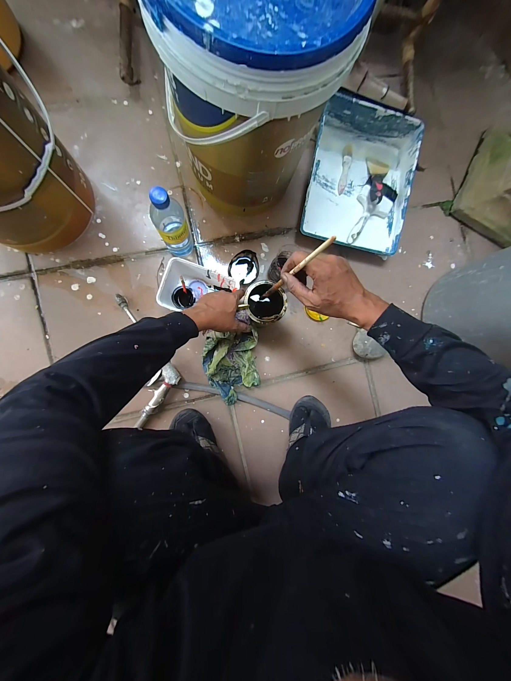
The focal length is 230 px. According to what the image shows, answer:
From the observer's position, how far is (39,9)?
1.873ft

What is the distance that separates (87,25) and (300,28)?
69.6 cm

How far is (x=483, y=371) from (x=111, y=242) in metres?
0.78

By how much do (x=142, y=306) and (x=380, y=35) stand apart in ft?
3.39

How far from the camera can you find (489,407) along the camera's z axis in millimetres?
269

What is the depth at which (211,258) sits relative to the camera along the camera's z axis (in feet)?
2.08

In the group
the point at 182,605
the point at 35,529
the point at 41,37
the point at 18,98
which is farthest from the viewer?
the point at 41,37

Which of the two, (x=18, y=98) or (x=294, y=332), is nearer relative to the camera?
(x=18, y=98)

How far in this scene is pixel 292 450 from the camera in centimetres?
58.9

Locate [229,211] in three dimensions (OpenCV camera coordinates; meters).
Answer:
(-0.071, -0.350, 0.636)

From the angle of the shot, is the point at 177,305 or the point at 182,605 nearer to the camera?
the point at 182,605

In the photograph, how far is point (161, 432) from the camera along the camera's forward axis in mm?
284

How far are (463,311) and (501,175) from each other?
462mm

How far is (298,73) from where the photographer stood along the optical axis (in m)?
0.29

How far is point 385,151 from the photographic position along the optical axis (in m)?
0.69

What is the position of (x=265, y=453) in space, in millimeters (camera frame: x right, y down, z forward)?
(28, 310, 639)

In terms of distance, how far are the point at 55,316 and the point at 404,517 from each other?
2.583 feet

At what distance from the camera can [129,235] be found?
23.79 inches

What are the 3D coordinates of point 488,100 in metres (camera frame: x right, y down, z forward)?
(0.738, -0.761, 0.740)

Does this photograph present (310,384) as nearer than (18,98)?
No

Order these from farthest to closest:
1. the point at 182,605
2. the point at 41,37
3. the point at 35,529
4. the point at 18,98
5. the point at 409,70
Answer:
the point at 409,70 > the point at 41,37 > the point at 18,98 > the point at 182,605 > the point at 35,529

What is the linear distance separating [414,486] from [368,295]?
254 mm

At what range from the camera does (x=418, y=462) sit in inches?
10.30
